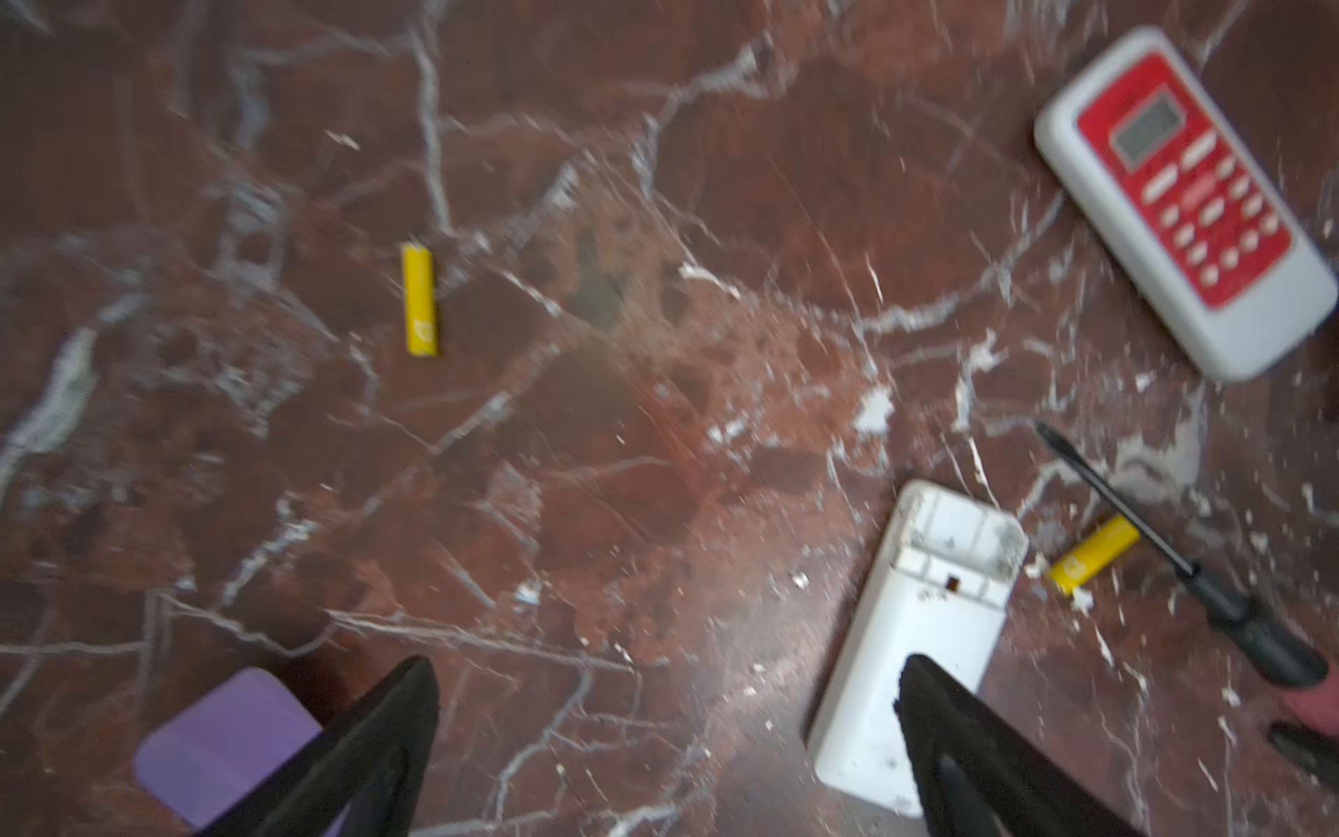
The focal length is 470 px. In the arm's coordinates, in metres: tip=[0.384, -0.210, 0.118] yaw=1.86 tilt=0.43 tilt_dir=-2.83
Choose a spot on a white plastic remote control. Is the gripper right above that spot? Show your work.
White plastic remote control: pixel (1141, 146)
Going straight down, the gripper lands at: (664, 527)
Offset right in the image ≈ 0.189 m
Offset up in the image ≈ 0.148 m
Image right, in the arm's axes = (cos(yaw), sin(yaw)) = (cos(1.86), sin(1.86)) = (-0.285, 0.958)
Image up, in the arm's axes = (-sin(yaw), cos(yaw)) = (-0.958, -0.285)
Move = offset right * image right + offset up * image up = 0.189 * (-0.285, 0.958) + 0.148 * (-0.958, -0.285) = (-0.196, 0.139) m
New position = tip + move = (0.384, -0.210) + (-0.196, 0.139) = (0.188, -0.071) m
Length of the move = sqrt((-0.196)^2 + 0.139^2) = 0.240 m
Lined up (within 0.02 m)? 0.240 >= 0.02, so no
